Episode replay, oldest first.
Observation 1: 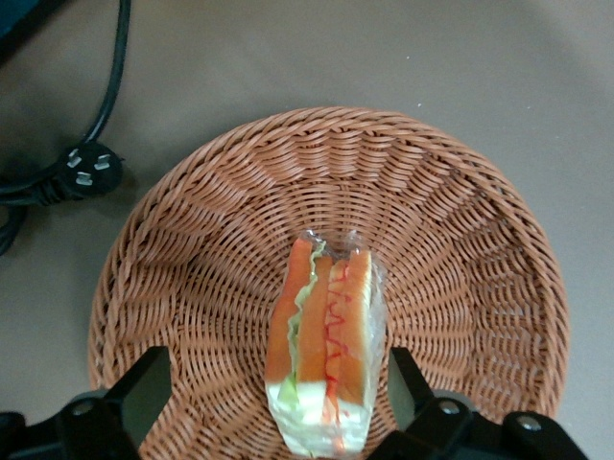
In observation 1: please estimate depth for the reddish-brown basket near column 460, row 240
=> roughly 266 millimetres
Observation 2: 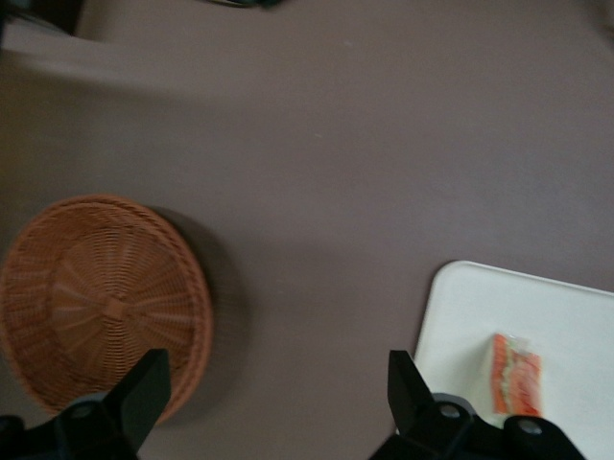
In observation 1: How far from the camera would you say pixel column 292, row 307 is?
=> roughly 190 millimetres
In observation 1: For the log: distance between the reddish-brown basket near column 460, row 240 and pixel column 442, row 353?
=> roughly 84 millimetres
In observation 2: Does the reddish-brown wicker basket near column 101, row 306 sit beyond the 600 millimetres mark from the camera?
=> no
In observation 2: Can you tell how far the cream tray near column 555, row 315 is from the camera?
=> roughly 410 millimetres
